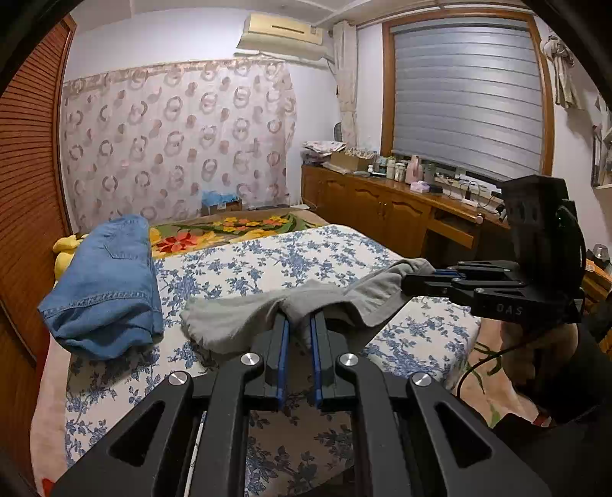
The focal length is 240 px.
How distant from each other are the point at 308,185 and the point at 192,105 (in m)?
1.333

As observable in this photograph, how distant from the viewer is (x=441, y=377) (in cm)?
24.0

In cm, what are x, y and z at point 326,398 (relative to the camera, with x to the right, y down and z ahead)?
(0.9, 4.5, 6.6)

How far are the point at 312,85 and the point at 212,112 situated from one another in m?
1.012

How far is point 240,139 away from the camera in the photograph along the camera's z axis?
6.075 ft

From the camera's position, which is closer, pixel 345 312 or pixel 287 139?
pixel 345 312

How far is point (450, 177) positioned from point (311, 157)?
1.259 metres

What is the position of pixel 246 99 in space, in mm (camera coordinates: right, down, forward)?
(-462, -1396, 1699)

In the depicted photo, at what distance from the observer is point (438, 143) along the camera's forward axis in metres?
1.420

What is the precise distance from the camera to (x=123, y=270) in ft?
0.874

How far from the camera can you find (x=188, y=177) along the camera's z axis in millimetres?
1776

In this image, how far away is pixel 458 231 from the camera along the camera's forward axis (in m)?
1.131

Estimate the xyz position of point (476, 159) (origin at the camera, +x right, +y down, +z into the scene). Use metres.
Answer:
(1.229, -0.688, 1.203)

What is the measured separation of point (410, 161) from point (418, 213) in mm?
643

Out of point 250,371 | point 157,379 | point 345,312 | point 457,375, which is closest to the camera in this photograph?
point 250,371

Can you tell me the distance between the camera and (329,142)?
6.946 feet

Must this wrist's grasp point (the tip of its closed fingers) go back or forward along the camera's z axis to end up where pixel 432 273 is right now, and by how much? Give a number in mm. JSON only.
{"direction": "forward", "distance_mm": 63}

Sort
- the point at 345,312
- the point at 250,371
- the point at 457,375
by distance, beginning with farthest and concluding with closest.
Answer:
the point at 457,375
the point at 345,312
the point at 250,371

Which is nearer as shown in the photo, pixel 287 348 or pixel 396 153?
pixel 287 348

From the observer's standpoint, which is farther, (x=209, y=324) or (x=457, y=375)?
(x=457, y=375)

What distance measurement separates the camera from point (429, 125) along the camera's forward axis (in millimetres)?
1425

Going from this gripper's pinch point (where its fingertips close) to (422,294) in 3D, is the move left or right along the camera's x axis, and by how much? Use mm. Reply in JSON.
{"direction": "right", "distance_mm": 103}

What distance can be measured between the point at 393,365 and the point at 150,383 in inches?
11.84

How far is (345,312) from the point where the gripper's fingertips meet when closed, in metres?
0.027

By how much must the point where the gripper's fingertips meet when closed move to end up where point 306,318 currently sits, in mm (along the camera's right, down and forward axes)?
(3, -7, -23)

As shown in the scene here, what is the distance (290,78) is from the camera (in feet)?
5.772

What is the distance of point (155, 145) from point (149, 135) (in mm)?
103
